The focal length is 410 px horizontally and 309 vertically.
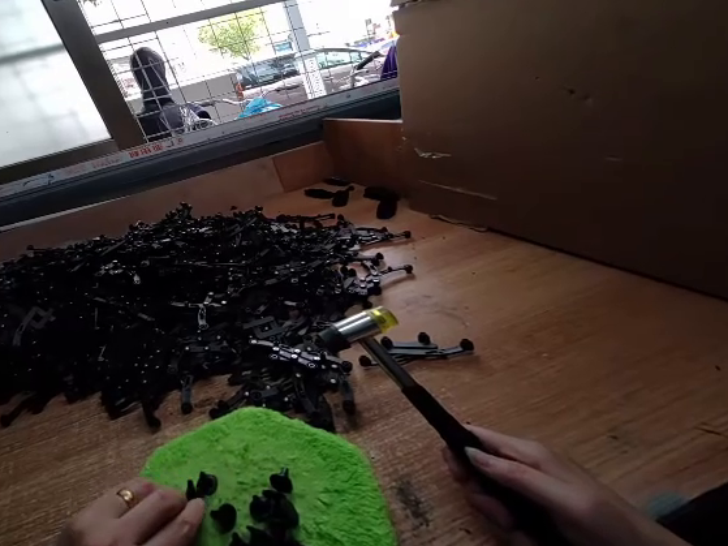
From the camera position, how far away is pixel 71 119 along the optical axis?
66.7 centimetres

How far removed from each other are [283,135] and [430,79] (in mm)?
397

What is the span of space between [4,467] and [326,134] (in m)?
0.959

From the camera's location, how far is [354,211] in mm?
846

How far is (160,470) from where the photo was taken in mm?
354

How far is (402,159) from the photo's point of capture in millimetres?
779

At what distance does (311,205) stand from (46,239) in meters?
0.599

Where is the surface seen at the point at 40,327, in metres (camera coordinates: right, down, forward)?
(-0.398, 0.109, 0.458)

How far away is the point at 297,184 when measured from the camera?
3.270 feet

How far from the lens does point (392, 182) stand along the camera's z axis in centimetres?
85.0

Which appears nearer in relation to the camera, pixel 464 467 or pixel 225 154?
pixel 464 467

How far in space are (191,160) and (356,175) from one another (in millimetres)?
373

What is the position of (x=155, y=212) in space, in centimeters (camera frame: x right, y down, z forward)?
(-43.6, -16.0, 82.2)

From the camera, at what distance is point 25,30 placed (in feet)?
1.734

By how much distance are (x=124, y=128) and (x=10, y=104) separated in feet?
0.850

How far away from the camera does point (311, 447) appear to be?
1.236ft

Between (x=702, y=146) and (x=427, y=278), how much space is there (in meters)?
0.305

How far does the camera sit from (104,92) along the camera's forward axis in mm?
646

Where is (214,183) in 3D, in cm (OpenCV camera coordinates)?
(-30.8, -25.5, 85.6)

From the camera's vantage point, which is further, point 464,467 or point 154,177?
point 154,177
